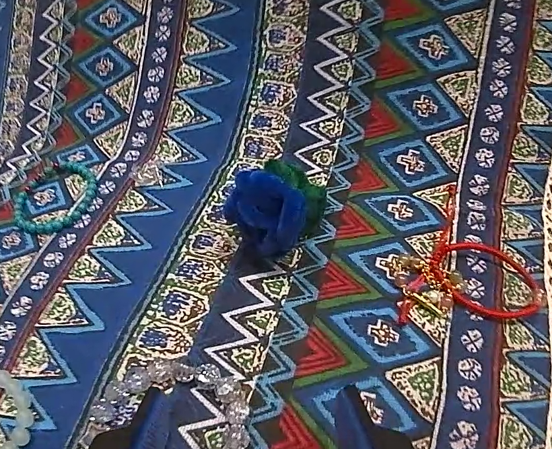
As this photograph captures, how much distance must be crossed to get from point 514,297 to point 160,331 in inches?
6.49

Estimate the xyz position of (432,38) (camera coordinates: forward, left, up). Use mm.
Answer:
(201, -88, 109)

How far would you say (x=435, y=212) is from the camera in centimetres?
20.4

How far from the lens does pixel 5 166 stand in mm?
253

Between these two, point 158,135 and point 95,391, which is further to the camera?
point 158,135

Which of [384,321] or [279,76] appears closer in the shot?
[384,321]

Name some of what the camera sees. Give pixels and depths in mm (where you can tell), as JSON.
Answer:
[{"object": "clear crystal bracelet", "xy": [212, 381]}, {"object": "patterned blanket", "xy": [384, 23], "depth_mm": 205}]

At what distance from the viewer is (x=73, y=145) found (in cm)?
25.6

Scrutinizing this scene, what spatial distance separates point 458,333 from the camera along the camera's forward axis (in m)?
0.158

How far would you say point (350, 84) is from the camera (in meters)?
0.222

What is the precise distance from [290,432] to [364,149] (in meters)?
0.157

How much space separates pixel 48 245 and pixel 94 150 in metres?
0.083

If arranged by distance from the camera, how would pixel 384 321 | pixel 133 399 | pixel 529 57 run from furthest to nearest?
pixel 529 57 → pixel 384 321 → pixel 133 399

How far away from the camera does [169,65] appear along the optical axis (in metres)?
0.243

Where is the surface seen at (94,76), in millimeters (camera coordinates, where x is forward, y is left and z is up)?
(251, 123, 109)

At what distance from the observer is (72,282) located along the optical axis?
0.590ft

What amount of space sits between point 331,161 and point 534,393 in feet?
0.525

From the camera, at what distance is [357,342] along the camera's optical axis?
6.11 inches
